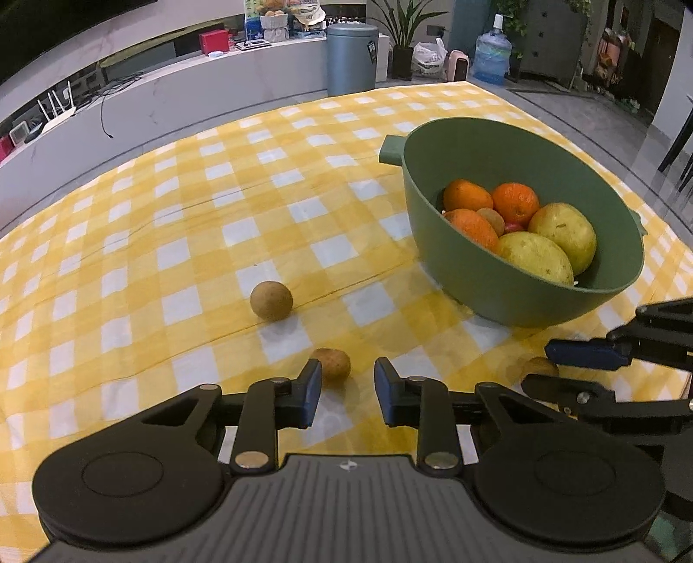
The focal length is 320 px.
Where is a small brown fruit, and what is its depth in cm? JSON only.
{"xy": [270, 298], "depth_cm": 20.1}
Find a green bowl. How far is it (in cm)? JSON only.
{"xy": [487, 153], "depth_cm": 26.3}
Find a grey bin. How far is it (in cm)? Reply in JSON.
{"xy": [352, 43], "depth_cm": 117.5}
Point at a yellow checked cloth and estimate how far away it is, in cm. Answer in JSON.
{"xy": [126, 288], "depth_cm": 22.5}
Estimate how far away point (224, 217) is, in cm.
27.6
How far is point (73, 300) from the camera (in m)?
0.215
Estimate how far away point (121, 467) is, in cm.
4.7
